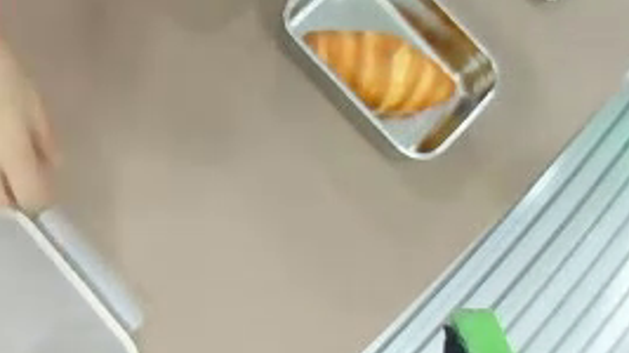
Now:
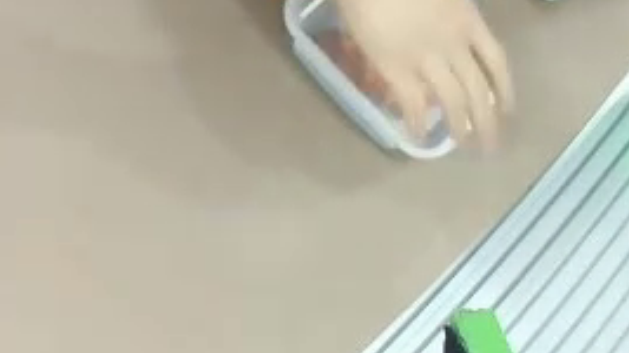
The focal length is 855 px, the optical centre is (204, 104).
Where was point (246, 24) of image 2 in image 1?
[246, 24]
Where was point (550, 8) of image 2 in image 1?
[549, 8]
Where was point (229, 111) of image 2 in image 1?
[228, 112]
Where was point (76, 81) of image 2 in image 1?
[75, 81]
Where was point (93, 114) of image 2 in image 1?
[92, 114]
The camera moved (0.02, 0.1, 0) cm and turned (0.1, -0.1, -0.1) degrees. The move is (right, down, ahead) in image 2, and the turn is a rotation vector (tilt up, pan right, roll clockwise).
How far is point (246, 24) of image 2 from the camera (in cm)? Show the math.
In image 1: (246, 24)
Lens distortion: small
Corrected for the turn = (246, 24) rotated by (-0.1, 0.1, 0.1) degrees = (248, 26)
Parallax in x = 248 - 246 = 2 px, too small to triangulate
Depth by eye ≈ 76.2 cm
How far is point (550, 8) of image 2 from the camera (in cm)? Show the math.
In image 1: (549, 8)
Lens distortion: too large to triangulate
Depth by eye ≈ 81.6 cm
